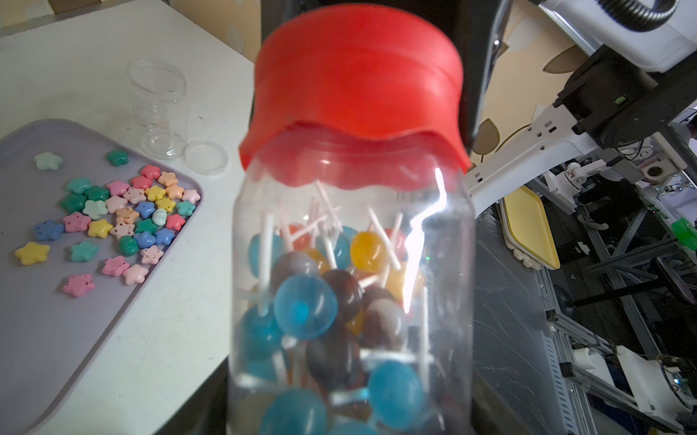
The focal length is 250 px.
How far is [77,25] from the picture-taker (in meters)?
0.44

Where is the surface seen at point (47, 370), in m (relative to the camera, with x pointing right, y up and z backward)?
(-0.290, -0.137, -0.239)

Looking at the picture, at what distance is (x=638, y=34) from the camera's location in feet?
0.70

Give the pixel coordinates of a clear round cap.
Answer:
(206, 156)

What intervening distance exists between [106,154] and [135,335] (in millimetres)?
245

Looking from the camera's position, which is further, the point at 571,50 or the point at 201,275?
the point at 571,50

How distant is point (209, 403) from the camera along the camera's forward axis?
6.1cm

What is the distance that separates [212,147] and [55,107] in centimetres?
20.2

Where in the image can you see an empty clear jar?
(159, 109)

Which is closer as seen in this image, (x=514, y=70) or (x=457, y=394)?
(x=457, y=394)

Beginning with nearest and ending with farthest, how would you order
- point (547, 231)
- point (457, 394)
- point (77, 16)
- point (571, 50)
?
point (457, 394) → point (77, 16) → point (571, 50) → point (547, 231)

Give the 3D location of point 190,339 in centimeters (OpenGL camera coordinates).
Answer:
(-19.3, -13.9, -30.5)

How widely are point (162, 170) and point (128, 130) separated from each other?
0.288ft

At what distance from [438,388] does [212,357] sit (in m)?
0.33

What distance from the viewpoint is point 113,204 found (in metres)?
0.32

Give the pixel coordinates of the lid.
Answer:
(357, 90)

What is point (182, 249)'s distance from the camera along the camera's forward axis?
348 millimetres

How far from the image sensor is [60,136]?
1.114 ft

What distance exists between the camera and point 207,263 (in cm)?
35.4

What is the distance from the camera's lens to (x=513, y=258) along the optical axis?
754 mm
